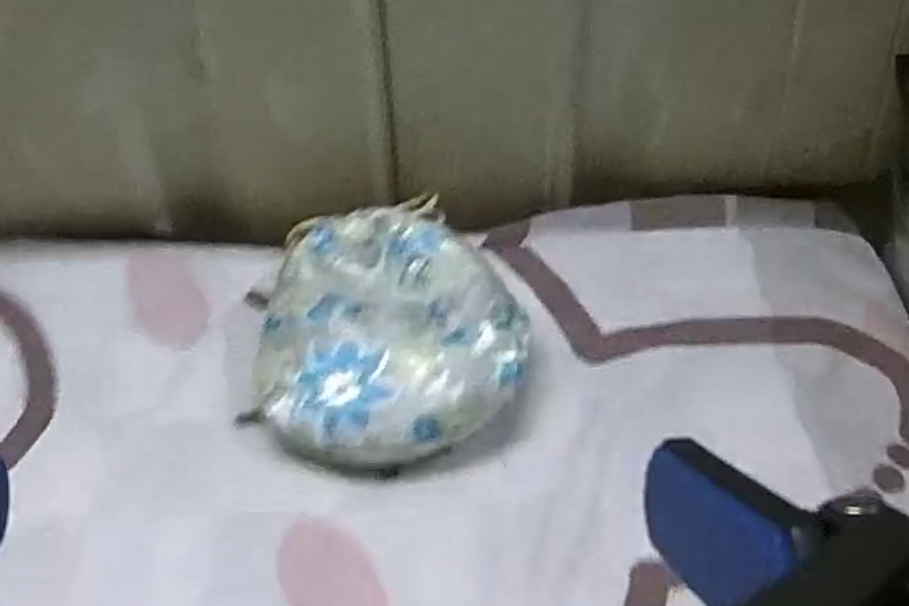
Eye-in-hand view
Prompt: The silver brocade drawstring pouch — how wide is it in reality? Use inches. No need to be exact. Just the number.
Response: 3

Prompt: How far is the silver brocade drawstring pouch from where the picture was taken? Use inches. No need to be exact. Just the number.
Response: 12

